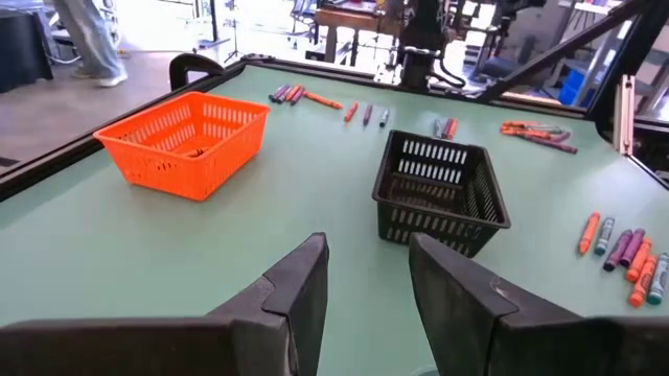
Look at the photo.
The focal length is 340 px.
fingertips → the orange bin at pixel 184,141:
16 in
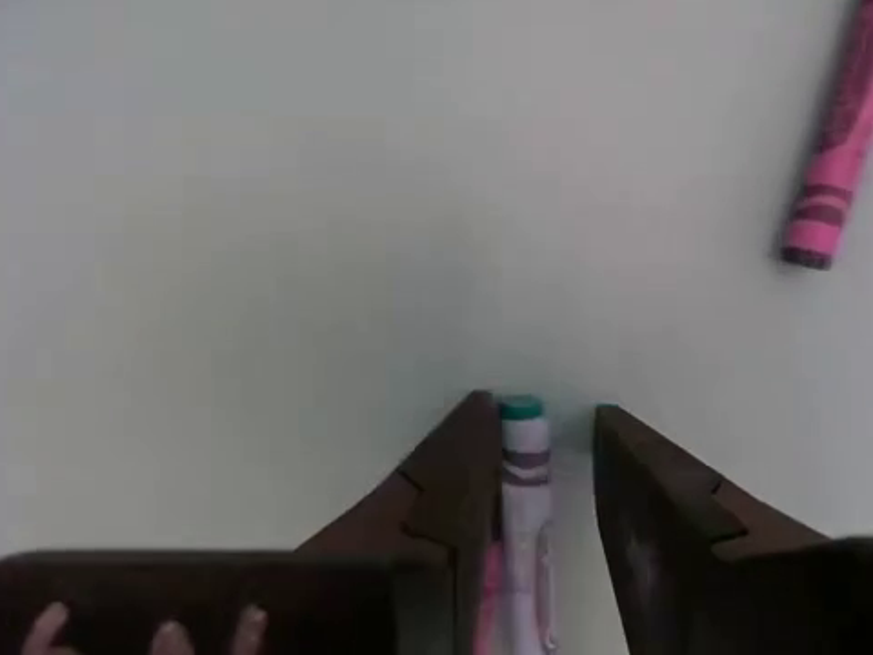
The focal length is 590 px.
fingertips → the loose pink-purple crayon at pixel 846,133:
3 in
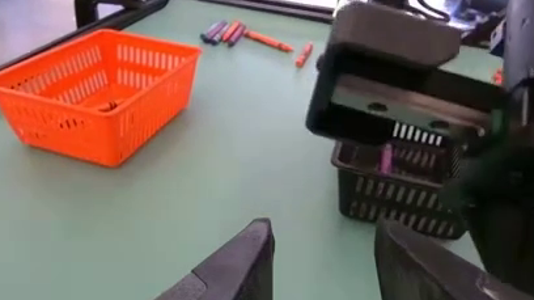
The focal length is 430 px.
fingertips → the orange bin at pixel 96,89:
16 in
